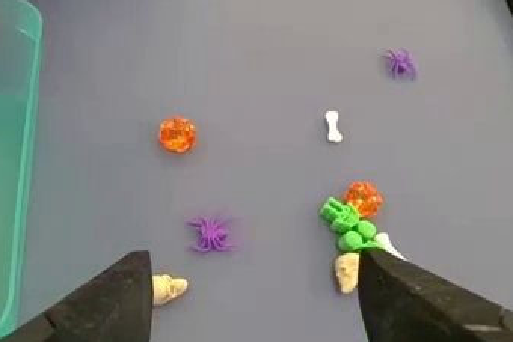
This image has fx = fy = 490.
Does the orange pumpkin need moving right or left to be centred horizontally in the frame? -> right
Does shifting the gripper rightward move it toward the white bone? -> Yes
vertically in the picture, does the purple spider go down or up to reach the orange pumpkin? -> up
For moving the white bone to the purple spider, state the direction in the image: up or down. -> down
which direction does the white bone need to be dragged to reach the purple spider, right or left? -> left
